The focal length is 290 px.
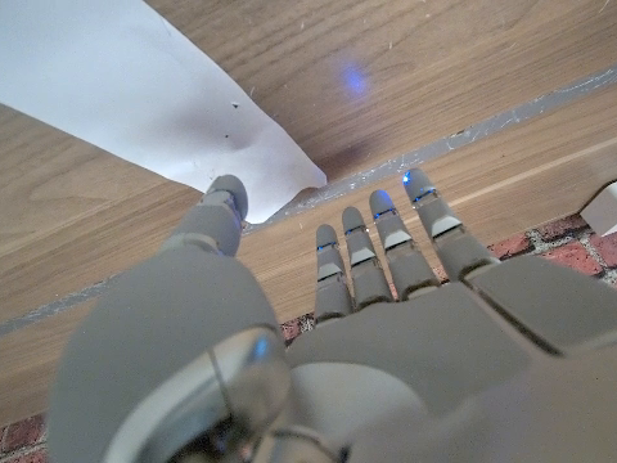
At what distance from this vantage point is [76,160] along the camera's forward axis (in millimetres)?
172

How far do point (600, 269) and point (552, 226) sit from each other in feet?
0.268

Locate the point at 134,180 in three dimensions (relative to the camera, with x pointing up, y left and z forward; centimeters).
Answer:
(3.0, 11.4, 19.3)

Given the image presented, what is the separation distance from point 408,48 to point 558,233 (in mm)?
447

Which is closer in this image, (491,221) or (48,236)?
(48,236)

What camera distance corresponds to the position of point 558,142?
0.918 ft

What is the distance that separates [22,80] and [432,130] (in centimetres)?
24.4

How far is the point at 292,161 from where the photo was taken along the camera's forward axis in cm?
21.3

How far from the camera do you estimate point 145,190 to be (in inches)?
7.96

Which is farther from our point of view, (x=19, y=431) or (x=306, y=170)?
(x=19, y=431)

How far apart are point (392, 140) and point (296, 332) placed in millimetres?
353

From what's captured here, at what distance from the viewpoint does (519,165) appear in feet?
0.964

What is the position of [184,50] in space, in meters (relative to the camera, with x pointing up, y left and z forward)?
(0.080, 0.059, 0.142)

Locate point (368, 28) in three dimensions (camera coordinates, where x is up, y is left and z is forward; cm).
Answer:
(9.9, -3.2, 15.4)

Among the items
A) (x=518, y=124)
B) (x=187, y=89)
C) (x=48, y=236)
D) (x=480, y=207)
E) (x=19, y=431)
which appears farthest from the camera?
(x=19, y=431)

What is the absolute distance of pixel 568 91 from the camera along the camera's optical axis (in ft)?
0.749

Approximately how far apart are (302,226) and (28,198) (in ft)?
0.639

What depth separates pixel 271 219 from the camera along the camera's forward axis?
0.261 meters

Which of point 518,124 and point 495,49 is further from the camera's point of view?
point 518,124

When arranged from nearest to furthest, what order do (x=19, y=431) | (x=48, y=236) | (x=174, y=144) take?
(x=174, y=144), (x=48, y=236), (x=19, y=431)

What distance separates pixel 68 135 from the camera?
16.1cm

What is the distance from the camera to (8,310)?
0.270 metres

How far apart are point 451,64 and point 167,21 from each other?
0.538 ft
